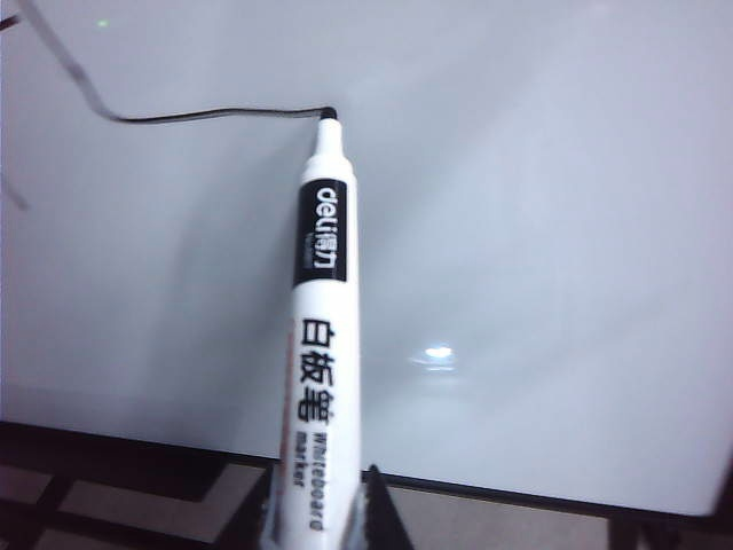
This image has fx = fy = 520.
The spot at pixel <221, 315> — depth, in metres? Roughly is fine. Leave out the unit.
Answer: 0.24
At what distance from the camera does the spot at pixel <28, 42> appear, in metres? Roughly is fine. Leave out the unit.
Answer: 0.15
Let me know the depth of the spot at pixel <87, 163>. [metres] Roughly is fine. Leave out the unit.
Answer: 0.19
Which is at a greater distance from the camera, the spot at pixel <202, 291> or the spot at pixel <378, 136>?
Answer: spot at pixel <202, 291>
